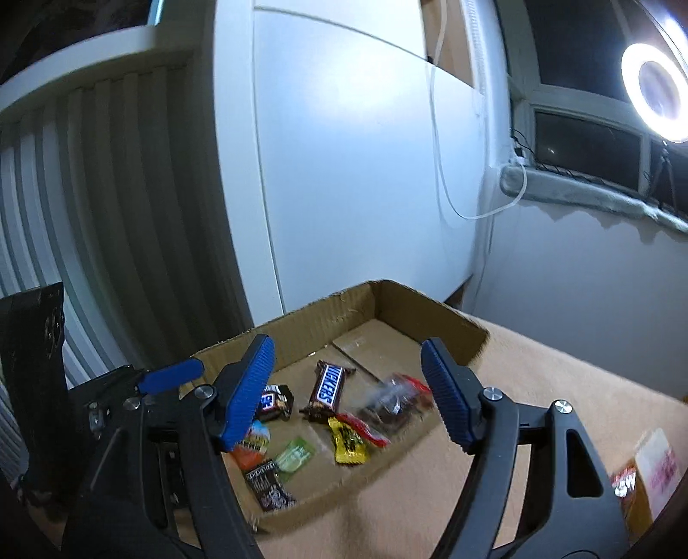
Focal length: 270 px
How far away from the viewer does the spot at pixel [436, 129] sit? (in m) About 0.392 m.
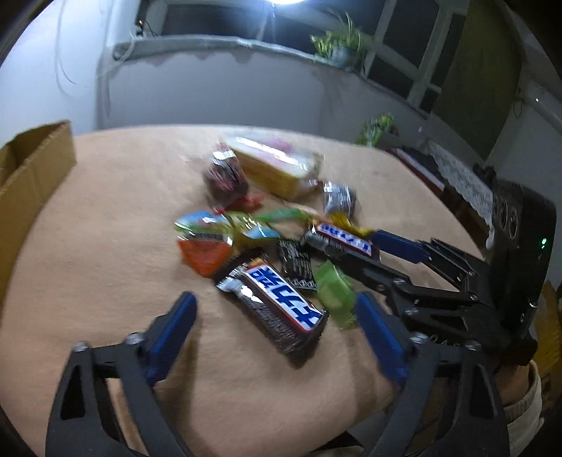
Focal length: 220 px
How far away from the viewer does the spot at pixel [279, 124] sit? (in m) About 0.770 m.
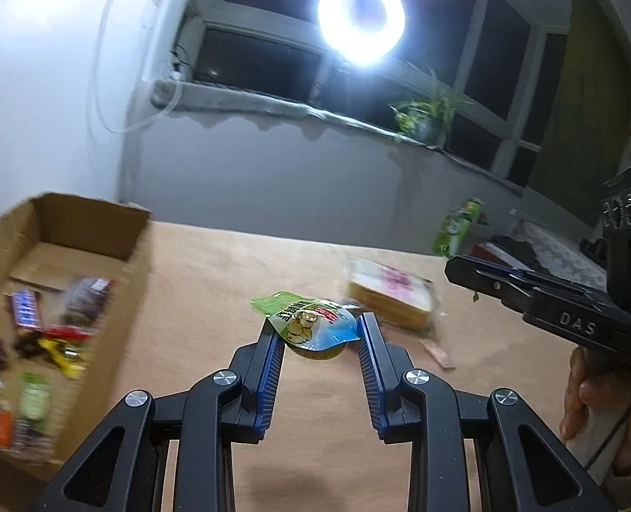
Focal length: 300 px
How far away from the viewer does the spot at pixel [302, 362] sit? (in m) About 0.245 m.
